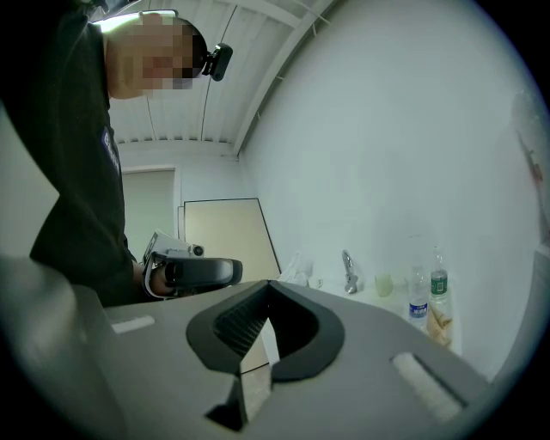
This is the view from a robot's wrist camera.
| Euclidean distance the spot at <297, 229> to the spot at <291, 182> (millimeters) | 398 |
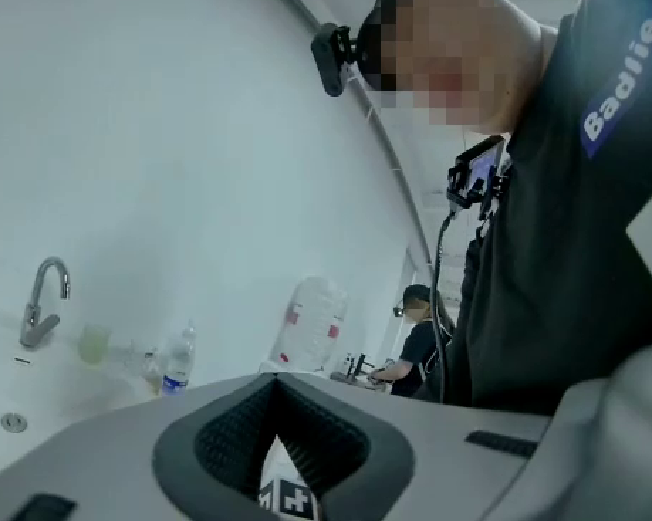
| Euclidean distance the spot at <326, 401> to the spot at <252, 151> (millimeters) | 943 |
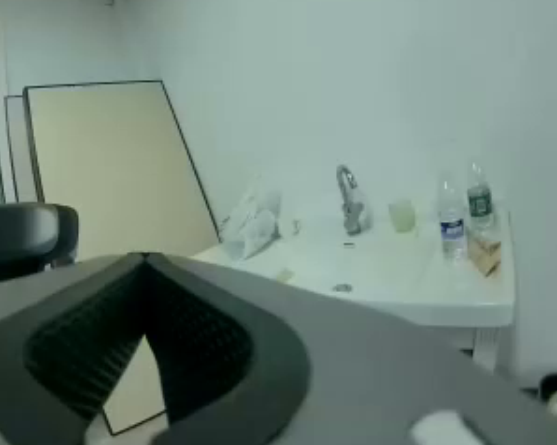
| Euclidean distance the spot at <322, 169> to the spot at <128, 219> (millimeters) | 930 |
